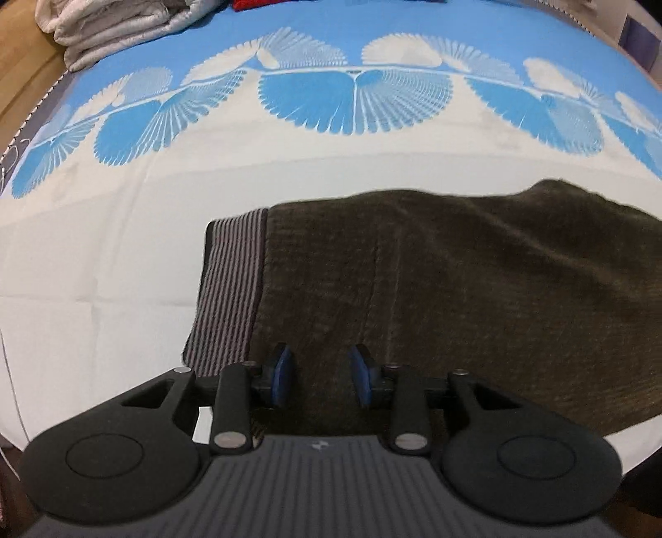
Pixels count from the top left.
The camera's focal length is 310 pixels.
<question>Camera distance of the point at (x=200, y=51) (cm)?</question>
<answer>The camera is separated from the point at (x=200, y=51) by 44.9 cm.</answer>
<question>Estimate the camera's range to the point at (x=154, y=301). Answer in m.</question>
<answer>The point at (x=154, y=301) lies at roughly 0.247 m from the camera.</answer>
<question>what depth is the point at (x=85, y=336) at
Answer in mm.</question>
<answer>In this image, the depth of the point at (x=85, y=336) is roughly 238 mm.</answer>
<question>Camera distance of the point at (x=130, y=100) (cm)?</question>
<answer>The z-distance from the camera to the point at (x=130, y=100) is 40.3 cm.</answer>
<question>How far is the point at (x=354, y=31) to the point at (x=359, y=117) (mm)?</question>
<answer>The real-world distance between the point at (x=354, y=31) and the point at (x=359, y=117) is approximately 287 mm.</answer>
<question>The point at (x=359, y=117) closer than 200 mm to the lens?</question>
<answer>No</answer>
